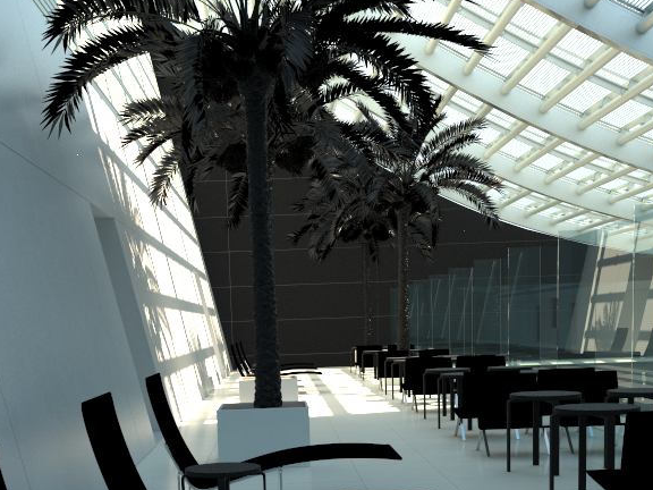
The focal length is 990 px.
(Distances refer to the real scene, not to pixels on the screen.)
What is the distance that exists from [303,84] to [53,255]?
11.3 feet

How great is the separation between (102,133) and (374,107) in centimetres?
1430

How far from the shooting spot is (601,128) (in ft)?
78.0

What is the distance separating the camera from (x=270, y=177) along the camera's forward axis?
17158mm

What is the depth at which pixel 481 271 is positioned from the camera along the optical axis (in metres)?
19.3

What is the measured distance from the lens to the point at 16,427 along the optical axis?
266 inches

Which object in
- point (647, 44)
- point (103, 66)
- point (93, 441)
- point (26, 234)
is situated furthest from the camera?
point (647, 44)

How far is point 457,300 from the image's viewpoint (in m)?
22.1

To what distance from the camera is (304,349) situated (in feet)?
117

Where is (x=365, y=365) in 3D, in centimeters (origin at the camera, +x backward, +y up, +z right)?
(-2765, -333, 110)

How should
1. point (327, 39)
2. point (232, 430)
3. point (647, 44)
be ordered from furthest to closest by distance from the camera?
point (647, 44) > point (327, 39) > point (232, 430)

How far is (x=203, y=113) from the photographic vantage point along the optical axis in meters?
9.49

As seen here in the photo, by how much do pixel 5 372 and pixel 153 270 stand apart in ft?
37.9

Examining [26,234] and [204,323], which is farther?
[204,323]

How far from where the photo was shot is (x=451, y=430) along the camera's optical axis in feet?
44.9

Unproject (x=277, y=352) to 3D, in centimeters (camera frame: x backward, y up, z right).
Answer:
(-1116, -119, -55)

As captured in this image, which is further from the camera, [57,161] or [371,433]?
[371,433]

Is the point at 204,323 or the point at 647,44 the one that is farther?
the point at 204,323

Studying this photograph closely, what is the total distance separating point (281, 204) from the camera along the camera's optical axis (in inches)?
1419

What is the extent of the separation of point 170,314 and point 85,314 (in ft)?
28.7

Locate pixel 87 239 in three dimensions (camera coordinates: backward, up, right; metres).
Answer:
(-12.07, 0.06, -2.88)

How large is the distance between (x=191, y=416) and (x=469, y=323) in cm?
756

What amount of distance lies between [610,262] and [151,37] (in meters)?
6.32
